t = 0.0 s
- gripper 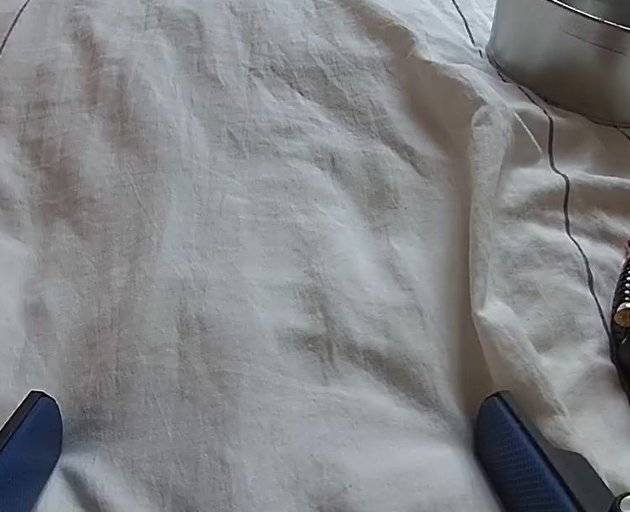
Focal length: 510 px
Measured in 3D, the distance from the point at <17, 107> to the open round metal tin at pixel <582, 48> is 23.6 centimetres.
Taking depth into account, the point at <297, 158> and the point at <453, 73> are 6.5 centimetres apart.
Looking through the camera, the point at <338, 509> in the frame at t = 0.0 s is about 8.9 centimetres away.
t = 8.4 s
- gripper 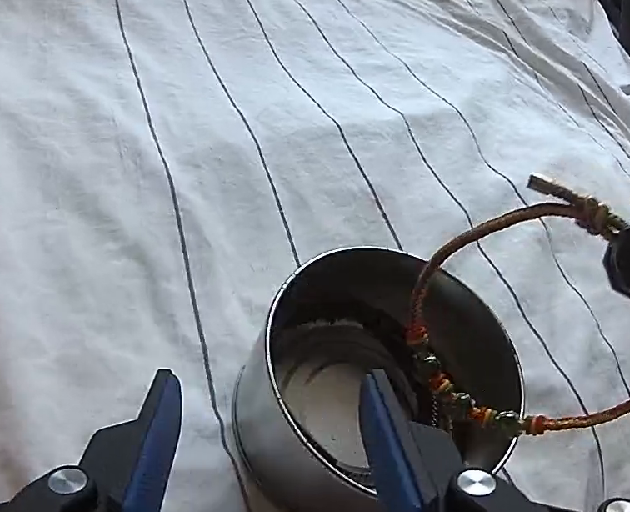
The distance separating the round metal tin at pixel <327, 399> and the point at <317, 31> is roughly 31.3 centimetres.
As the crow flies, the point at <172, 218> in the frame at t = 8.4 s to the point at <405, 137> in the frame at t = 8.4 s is 16.6 centimetres.
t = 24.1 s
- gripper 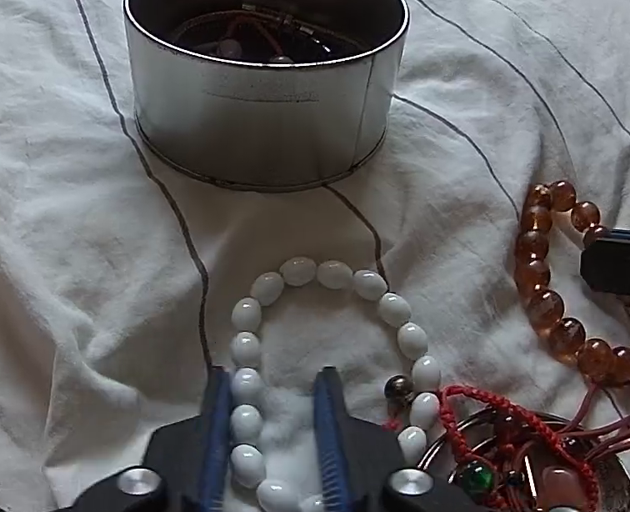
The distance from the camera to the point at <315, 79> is 13.7 centimetres.
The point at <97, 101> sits 17.1 centimetres from the camera.
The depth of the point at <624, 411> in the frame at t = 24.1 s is 13.6 centimetres.
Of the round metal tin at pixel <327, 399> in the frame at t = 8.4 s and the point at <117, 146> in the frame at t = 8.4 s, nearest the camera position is the round metal tin at pixel <327, 399> in the frame at t = 8.4 s.
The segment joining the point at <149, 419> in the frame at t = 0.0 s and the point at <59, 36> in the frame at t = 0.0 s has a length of 18.4 centimetres.
